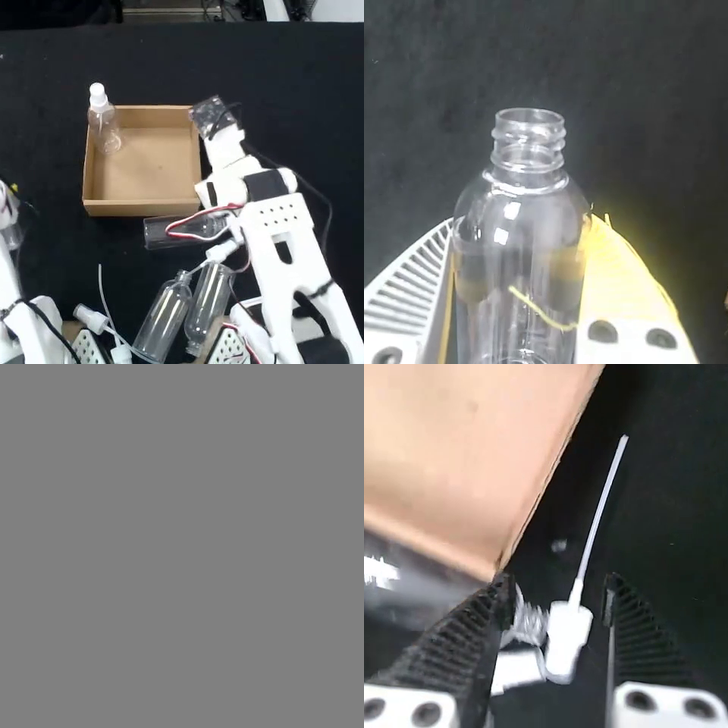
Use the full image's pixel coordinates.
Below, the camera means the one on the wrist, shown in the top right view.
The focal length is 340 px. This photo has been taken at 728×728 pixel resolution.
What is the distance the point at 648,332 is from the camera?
0.080 metres

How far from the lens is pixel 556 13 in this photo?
0.671ft

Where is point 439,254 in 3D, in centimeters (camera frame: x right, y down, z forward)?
(-3.3, 2.3, 10.5)

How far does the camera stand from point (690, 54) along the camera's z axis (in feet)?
0.661

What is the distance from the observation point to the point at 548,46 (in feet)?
0.663

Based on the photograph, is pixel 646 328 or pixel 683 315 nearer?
pixel 646 328

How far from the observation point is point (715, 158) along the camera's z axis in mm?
194

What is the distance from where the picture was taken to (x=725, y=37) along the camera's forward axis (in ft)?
0.665

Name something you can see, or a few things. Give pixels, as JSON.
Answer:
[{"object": "clear open-necked bottle", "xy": [516, 250]}]

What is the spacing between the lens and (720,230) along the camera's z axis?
0.189 meters

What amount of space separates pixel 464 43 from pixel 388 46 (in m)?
0.047

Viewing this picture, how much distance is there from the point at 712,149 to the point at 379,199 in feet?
0.614

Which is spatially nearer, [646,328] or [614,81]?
[646,328]

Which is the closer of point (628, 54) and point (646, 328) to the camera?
point (646, 328)

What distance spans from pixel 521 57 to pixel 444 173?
0.081 m

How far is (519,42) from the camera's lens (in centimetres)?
20.2

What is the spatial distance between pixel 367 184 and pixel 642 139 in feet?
0.518

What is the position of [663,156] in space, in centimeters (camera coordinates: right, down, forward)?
(6.4, -1.4, 19.4)
